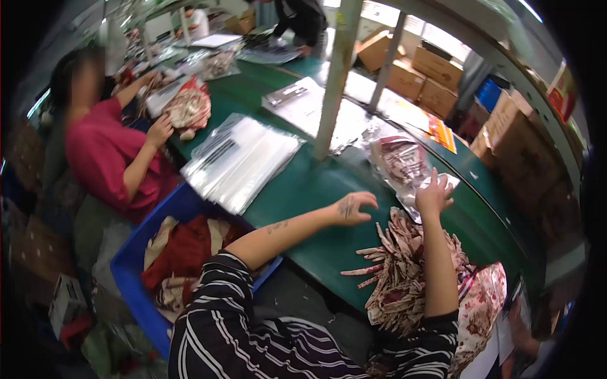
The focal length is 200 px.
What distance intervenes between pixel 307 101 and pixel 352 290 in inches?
29.20

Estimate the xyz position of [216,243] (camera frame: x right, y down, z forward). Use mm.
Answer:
(-342, 204, 745)

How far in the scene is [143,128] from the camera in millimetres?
875

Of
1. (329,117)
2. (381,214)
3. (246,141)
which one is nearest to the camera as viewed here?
(329,117)

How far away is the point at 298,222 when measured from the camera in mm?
420

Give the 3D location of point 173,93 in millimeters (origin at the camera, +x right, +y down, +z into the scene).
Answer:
(-693, -558, 808)

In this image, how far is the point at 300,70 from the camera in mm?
1091

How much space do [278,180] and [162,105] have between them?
76.1 cm

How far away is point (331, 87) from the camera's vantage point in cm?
41.5

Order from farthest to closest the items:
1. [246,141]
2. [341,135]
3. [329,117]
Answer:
[341,135], [246,141], [329,117]

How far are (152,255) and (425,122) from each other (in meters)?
1.437

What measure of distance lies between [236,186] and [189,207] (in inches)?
17.05

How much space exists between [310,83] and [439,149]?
27.83 inches

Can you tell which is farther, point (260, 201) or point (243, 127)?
point (243, 127)

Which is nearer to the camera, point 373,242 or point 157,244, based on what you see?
point 373,242

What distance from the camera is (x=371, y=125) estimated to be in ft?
2.567

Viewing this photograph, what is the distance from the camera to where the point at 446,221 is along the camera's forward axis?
609 mm

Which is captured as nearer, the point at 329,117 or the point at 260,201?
the point at 329,117

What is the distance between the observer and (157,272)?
1.877 feet

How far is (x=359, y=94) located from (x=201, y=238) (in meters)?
0.977

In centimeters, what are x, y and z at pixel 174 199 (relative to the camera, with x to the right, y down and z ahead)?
(-56.4, 2.6, 75.8)

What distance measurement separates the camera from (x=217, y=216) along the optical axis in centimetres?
86.0

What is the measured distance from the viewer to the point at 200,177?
22.29 inches
